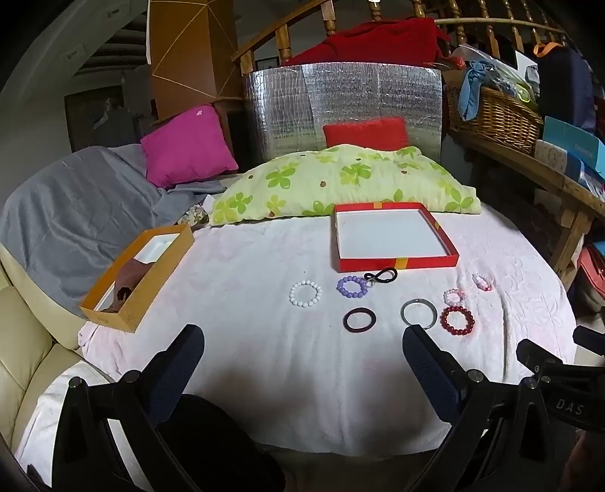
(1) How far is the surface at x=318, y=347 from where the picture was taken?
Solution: 0.337 meters.
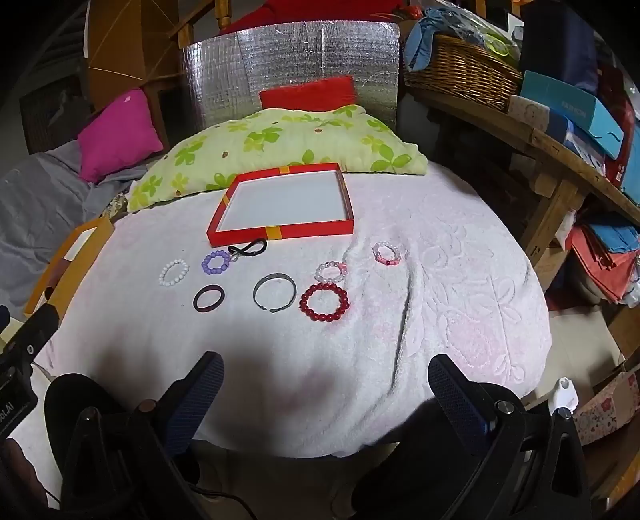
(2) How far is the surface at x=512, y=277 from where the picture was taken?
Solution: 0.358 meters.
